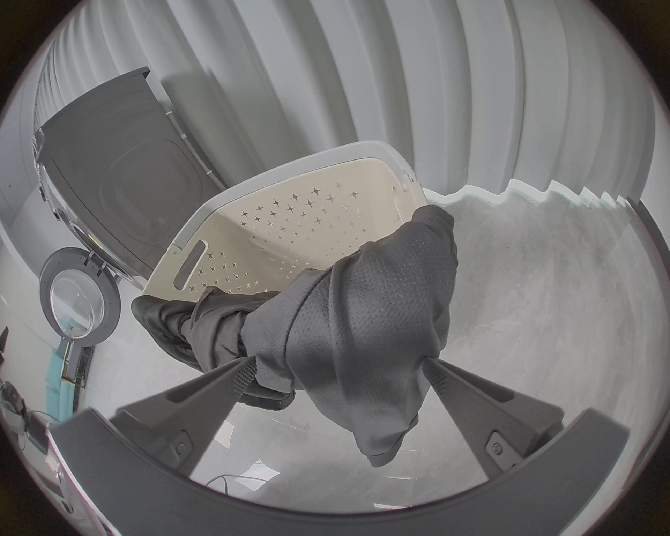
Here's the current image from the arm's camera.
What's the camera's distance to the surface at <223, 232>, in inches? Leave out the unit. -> 13.8
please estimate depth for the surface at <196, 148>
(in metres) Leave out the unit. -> 0.453
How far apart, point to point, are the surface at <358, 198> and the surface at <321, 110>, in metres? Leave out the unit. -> 0.387
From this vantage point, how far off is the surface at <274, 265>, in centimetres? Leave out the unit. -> 45.8
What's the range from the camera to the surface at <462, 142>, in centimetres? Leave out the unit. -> 43.5
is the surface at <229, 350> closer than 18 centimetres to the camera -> yes
